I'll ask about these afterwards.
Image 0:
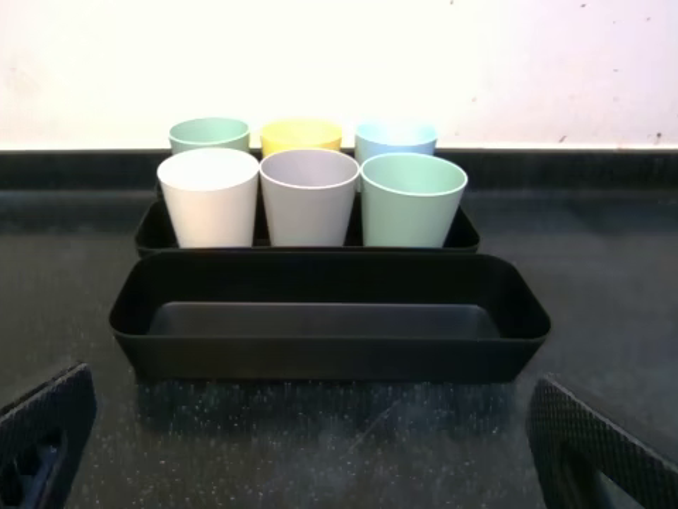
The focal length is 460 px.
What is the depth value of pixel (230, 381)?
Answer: approx. 0.284 meters
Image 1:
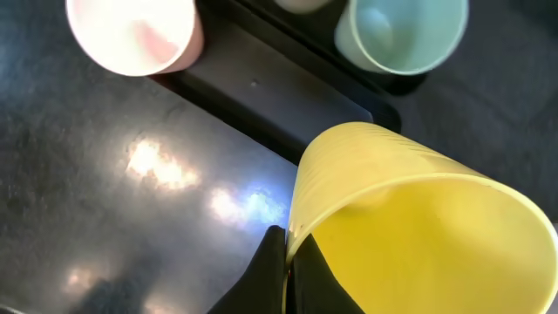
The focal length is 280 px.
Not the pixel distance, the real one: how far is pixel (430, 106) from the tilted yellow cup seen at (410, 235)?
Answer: approx. 0.198 meters
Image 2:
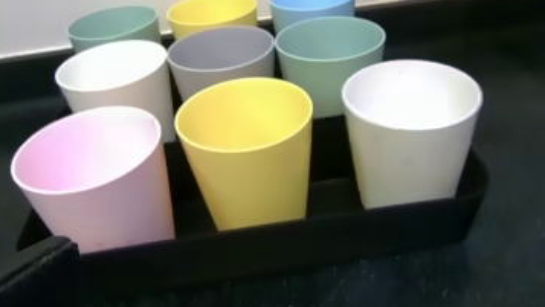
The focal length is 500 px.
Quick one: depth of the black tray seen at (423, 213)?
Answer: approx. 0.277 meters
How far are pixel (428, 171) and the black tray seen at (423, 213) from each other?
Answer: approx. 0.026 meters
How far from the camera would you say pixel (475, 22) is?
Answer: approx. 0.538 meters
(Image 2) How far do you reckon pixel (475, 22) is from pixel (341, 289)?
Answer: approx. 0.389 meters
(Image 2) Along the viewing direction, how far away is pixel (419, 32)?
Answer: approx. 0.535 meters
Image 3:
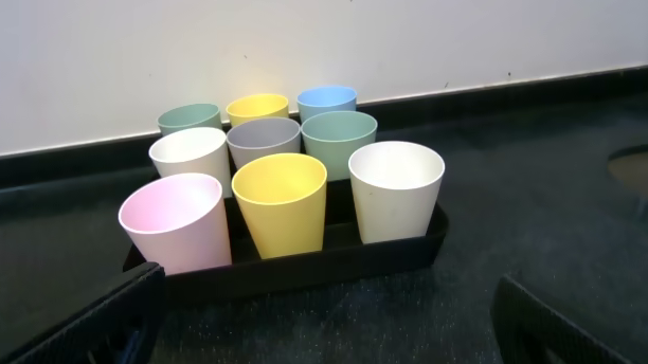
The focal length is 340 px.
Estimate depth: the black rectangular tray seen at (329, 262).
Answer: approx. 0.277 meters
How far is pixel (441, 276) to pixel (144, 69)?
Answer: approx. 0.450 meters
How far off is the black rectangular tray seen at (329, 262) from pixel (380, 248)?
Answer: approx. 0.043 meters
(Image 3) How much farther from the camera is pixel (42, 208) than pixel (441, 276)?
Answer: approx. 0.125 meters
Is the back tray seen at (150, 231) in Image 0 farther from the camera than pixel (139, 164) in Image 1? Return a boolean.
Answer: true
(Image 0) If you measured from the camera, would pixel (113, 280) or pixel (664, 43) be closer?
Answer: pixel (113, 280)
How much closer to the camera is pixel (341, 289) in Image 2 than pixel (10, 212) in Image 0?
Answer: 0.161 meters
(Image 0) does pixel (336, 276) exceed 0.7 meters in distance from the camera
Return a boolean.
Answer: false
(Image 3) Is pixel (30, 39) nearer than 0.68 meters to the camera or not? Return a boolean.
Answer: true
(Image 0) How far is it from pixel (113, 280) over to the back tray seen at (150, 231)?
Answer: approx. 0.051 meters
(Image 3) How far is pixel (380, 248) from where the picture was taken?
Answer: approx. 0.276 meters
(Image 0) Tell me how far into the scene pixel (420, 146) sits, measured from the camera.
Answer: approx. 0.406 meters
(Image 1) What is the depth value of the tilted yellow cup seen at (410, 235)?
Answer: approx. 0.138 meters
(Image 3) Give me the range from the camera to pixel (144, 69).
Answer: approx. 0.460 meters
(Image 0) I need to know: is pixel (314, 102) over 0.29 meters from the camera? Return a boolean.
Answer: true
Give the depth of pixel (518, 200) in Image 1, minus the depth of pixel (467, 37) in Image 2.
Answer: -0.460 meters
